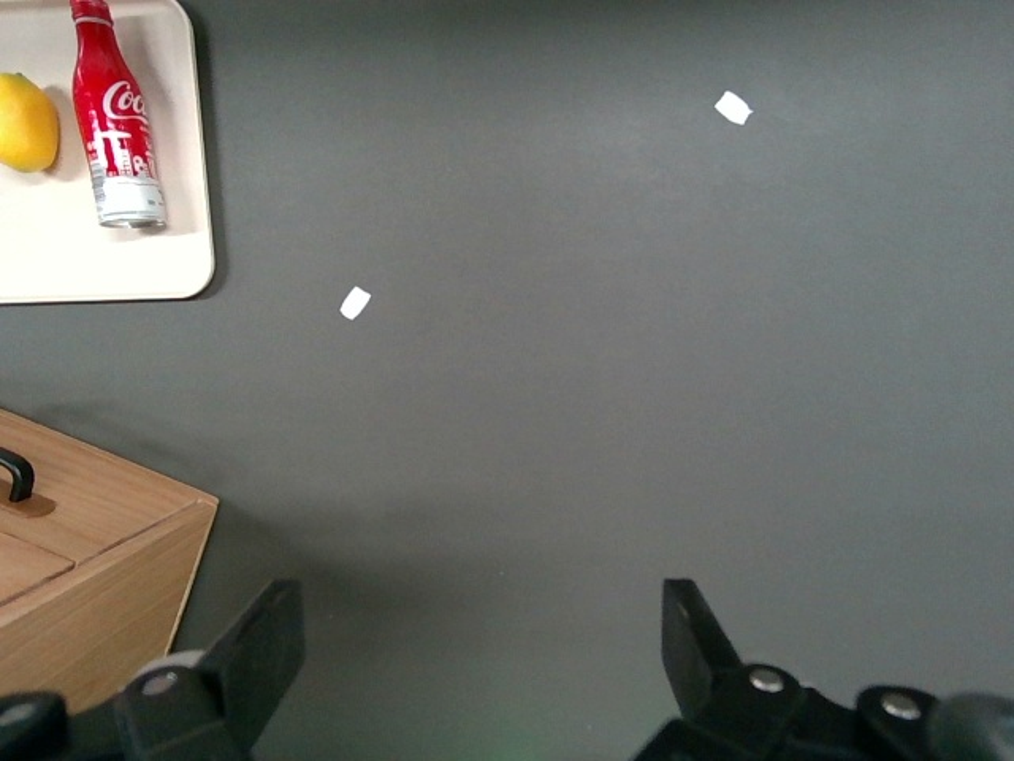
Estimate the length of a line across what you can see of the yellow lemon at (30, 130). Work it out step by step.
True size ≈ 7.8 cm
Edge pixels: (30, 80), (30, 172)
Apparent size = 172 − 80 = 92 px
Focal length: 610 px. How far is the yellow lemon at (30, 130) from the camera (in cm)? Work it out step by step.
Distance from the camera = focal length × true size ÷ apparent size = 610 × 7.8 ÷ 92 = 51.7 cm
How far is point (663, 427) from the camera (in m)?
0.57
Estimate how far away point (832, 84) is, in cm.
52.6
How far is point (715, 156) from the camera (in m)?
0.54
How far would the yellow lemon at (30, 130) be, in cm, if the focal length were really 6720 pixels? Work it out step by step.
Distance from the camera = focal length × true size ÷ apparent size = 6720 × 7.8 ÷ 92 = 569.7 cm
